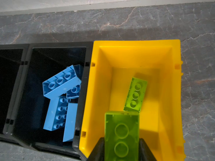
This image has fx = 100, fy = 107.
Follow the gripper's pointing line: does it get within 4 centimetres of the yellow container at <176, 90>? nope
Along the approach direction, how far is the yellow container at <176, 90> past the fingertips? about 3.9 centimetres
